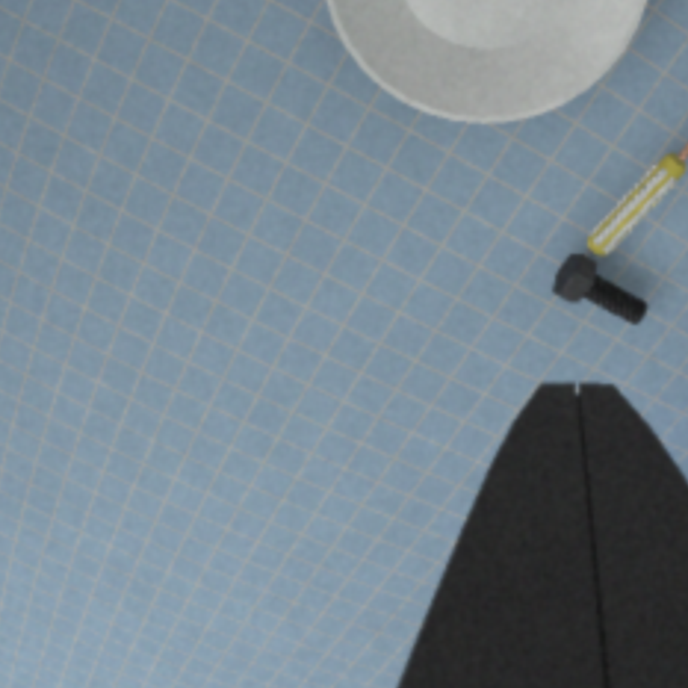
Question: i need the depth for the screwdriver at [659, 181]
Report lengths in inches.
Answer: It's about 15.4 in away.

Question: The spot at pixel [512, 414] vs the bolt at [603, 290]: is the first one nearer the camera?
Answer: No

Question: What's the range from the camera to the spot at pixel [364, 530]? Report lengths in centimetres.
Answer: 56.0 cm.

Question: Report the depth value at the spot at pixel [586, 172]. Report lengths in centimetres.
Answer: Close to 40.9 cm.

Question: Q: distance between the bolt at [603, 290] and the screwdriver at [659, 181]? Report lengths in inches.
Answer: About 2.7 in, straight-line.

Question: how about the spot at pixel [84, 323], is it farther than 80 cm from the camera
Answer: No

